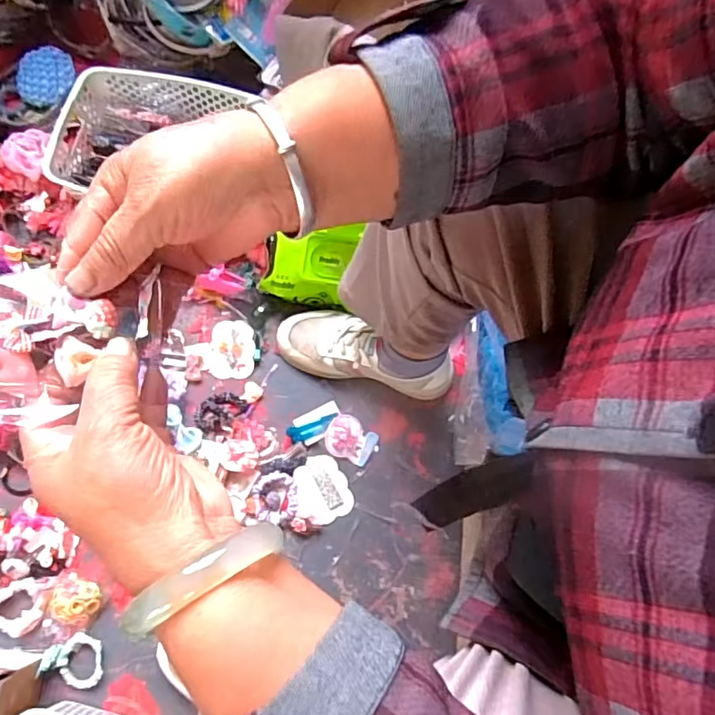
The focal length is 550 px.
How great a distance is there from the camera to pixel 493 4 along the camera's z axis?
0.276 m

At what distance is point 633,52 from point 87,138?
2.568ft

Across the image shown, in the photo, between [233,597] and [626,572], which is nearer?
[233,597]

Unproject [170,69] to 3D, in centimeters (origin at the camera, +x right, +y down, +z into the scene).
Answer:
(-29.9, -44.5, 84.3)

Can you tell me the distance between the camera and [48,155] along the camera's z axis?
746 millimetres

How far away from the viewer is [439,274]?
466 mm

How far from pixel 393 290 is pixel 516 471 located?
0.869ft

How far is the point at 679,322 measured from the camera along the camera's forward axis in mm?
239

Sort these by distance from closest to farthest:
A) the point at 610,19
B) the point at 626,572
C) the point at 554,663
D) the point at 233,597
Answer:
1. the point at 233,597
2. the point at 626,572
3. the point at 610,19
4. the point at 554,663

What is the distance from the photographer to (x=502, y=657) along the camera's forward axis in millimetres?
345

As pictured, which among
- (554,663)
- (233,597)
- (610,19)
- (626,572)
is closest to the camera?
(233,597)

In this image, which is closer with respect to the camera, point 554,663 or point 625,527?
point 625,527

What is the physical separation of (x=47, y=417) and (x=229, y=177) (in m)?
0.135

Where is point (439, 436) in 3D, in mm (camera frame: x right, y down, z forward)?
(104, 115, 789)

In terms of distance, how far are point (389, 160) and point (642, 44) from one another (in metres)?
0.120

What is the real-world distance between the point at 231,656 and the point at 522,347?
0.294 m

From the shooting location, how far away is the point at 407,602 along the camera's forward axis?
27.86 inches

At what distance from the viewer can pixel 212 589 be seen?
0.633 feet

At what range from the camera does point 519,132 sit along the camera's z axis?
285mm

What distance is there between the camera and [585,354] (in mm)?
283

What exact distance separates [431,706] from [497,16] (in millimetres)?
295

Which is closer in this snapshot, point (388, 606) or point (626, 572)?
point (626, 572)

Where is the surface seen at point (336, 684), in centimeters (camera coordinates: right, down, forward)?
(-0.9, 11.8, 19.1)
